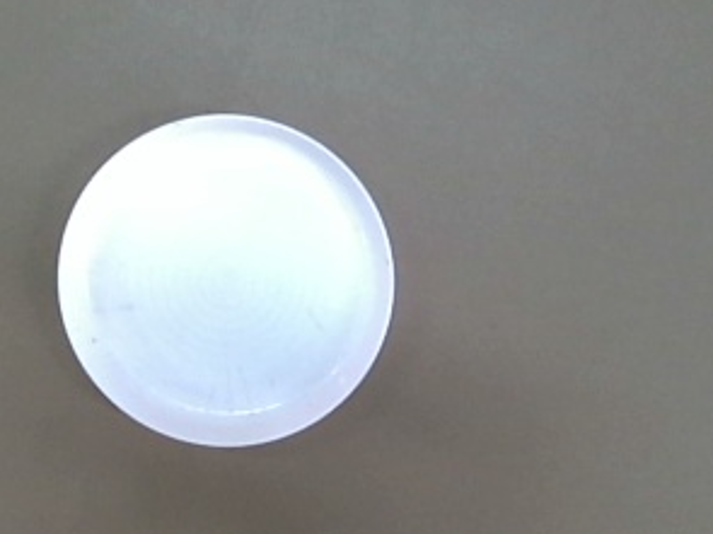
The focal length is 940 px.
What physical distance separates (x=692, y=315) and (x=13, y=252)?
38.8 cm

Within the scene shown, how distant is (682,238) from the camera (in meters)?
0.54

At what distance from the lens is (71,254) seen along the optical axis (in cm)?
50.1

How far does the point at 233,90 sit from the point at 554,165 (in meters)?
0.18

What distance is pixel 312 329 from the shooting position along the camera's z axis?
52.9cm

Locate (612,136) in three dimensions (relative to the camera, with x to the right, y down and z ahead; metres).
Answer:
(0.139, -0.070, 0.533)

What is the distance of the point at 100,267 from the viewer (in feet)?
1.67

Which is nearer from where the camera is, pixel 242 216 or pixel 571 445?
pixel 242 216

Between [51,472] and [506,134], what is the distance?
32.5cm

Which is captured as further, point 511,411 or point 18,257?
point 511,411

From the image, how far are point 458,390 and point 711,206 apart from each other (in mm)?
174

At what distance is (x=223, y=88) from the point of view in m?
0.51

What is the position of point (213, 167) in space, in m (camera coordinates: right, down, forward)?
(-0.078, -0.053, 0.509)

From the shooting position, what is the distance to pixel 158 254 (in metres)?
0.51

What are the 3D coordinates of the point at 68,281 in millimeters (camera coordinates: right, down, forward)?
(-158, 8, 502)

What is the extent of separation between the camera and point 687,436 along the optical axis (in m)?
0.56

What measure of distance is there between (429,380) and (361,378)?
0.04m

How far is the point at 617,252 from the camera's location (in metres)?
0.54

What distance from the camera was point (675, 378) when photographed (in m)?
0.56

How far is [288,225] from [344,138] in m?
0.06
